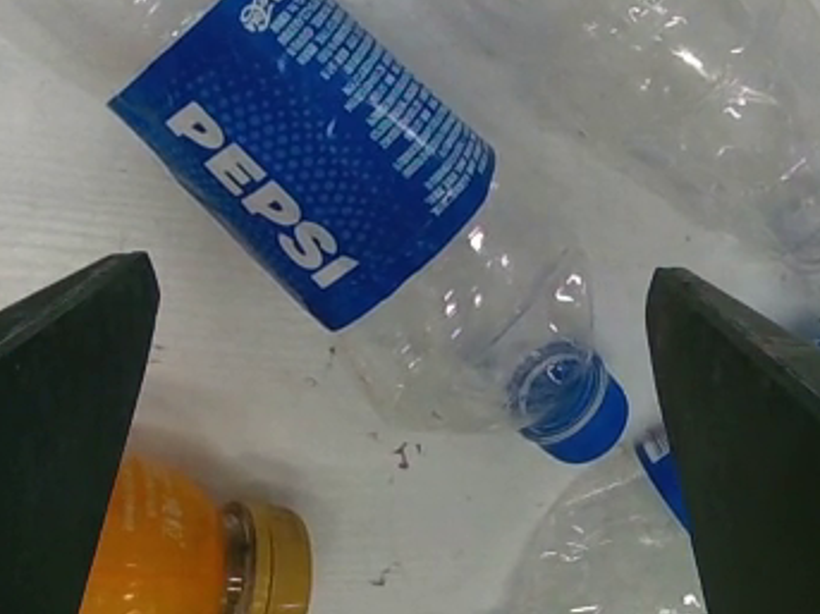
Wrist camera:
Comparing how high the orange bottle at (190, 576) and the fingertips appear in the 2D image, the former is lower.
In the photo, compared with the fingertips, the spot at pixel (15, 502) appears lower.
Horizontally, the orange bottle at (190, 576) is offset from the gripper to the left.
